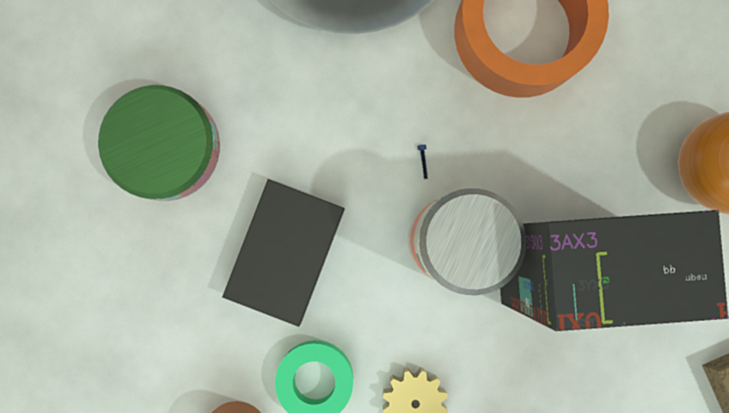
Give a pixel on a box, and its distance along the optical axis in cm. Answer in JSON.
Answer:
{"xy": [621, 271], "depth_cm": 40.2}

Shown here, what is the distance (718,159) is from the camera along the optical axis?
503mm

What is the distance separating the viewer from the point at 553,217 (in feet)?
1.849

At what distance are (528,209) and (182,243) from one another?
27.1 centimetres

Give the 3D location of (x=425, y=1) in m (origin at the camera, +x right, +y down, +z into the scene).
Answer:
(0.046, -0.156, 0.548)

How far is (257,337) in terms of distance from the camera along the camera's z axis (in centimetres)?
56.0

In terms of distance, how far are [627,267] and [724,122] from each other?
18.0 centimetres

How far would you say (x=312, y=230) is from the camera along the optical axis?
0.539 metres

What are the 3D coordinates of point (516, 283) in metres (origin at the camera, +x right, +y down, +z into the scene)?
(0.105, 0.053, 0.498)

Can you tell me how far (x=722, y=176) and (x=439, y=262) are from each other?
22.0 centimetres

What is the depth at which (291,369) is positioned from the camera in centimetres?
54.0

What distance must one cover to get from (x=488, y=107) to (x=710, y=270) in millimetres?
221

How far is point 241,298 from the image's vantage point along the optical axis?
0.537m

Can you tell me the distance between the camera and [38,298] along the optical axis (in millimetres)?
561

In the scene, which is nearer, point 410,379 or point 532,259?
point 532,259

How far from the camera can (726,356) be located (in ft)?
1.817

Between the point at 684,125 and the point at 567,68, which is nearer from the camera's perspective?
the point at 567,68

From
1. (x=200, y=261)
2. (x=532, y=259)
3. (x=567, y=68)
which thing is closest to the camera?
(x=532, y=259)
